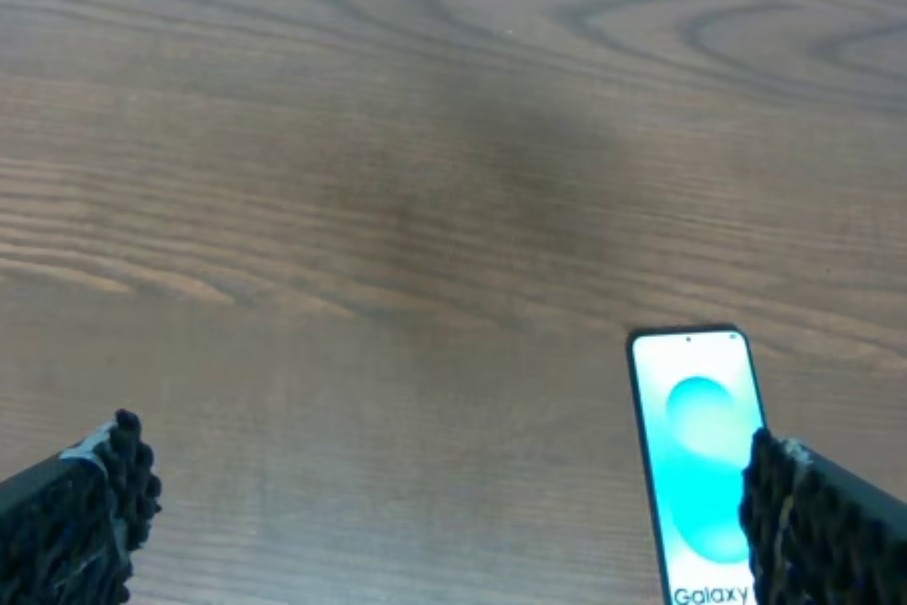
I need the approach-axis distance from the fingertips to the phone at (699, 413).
23.1 centimeters
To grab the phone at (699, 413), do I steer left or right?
right
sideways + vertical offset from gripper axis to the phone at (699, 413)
14.6 centimeters right, 18.6 centimeters down
